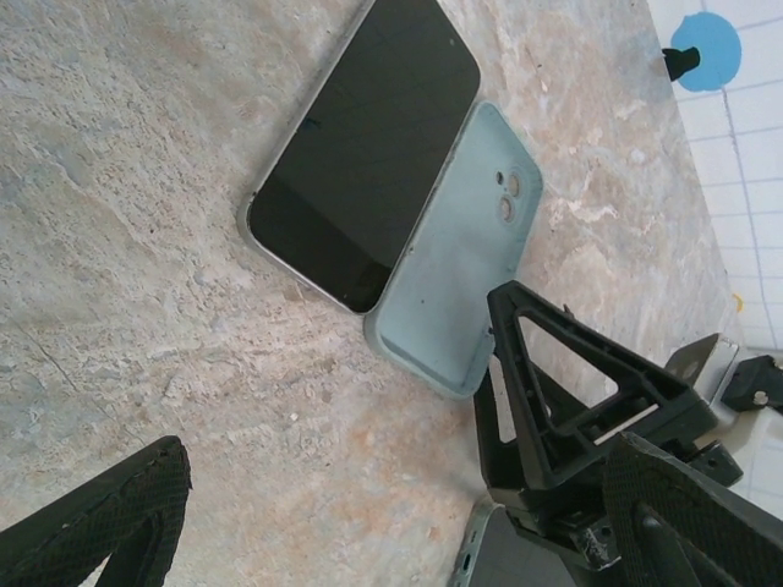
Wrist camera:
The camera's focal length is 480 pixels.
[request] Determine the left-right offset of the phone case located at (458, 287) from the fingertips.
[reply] right: 34 mm
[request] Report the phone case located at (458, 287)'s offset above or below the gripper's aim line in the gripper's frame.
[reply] down: 41 mm
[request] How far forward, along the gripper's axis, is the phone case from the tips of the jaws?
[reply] 160 mm
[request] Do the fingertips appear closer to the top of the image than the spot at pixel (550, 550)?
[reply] yes
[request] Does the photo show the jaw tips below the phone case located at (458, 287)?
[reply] yes
